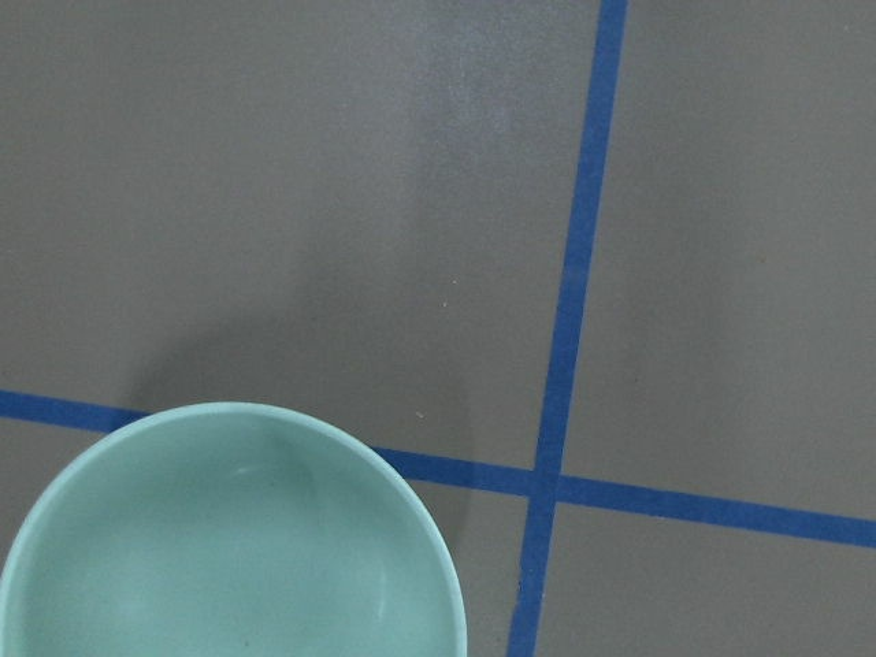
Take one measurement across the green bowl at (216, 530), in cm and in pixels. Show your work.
True size: about 11.9 cm
Opposite edges: (21, 529), (435, 529)
Apparent size = 435 - 21 = 414 px
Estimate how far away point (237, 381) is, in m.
0.236
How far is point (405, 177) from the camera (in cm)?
23.9
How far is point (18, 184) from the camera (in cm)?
24.0
